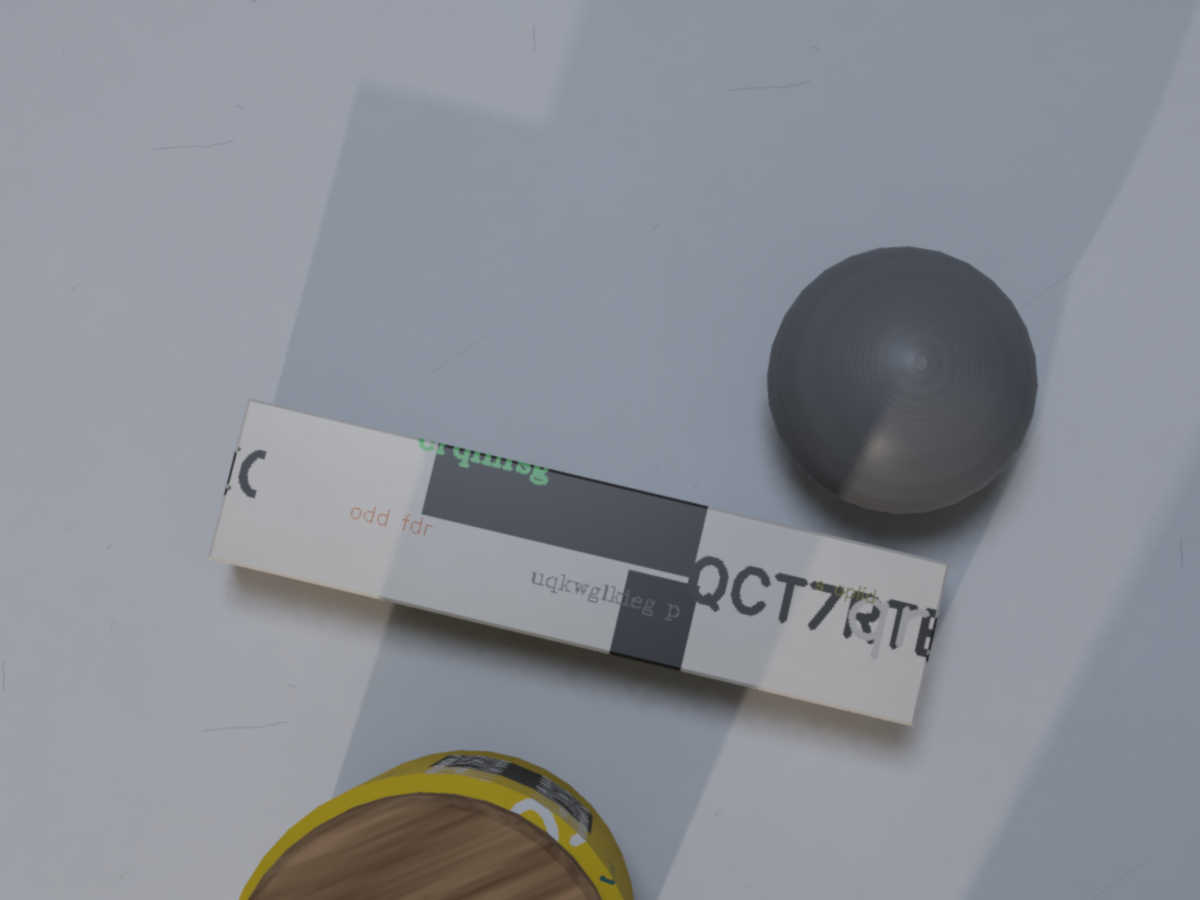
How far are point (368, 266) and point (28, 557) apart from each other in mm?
118

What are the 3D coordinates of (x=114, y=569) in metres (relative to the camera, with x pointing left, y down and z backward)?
(0.128, 0.031, -0.579)

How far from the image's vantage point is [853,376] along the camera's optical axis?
1.704 ft

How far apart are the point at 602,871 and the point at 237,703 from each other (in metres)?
0.159

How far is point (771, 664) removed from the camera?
0.540 meters

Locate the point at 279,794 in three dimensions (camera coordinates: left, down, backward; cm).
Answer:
(8.3, 9.0, -57.3)

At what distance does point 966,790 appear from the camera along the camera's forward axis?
57.3 cm

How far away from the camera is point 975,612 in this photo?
57.7 cm

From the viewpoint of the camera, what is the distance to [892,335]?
0.518 meters

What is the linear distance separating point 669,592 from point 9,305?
0.636ft

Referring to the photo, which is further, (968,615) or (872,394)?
(968,615)

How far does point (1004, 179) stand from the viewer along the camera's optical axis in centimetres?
58.8

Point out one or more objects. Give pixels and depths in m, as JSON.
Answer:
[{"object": "box", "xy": [580, 561], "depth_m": 0.542}]

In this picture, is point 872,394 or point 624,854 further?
point 624,854

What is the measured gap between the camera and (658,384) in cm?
58.3

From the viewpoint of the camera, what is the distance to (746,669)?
540 mm

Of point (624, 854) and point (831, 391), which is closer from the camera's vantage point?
point (831, 391)

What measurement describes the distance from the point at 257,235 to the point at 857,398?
17.2cm
